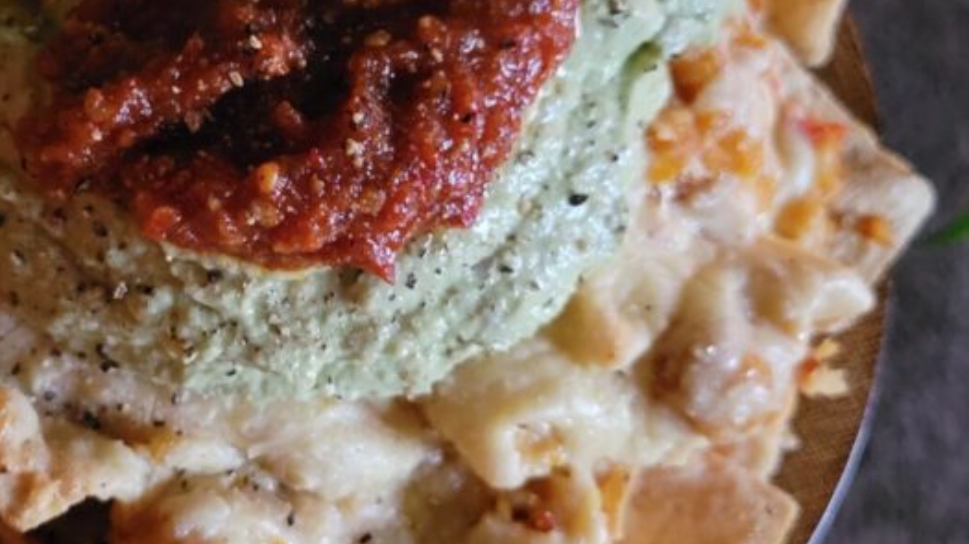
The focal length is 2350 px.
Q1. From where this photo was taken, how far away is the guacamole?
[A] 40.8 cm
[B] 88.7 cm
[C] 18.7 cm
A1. [A] 40.8 cm

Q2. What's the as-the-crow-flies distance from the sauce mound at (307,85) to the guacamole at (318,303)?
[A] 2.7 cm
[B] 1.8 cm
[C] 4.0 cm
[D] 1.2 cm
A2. [C] 4.0 cm

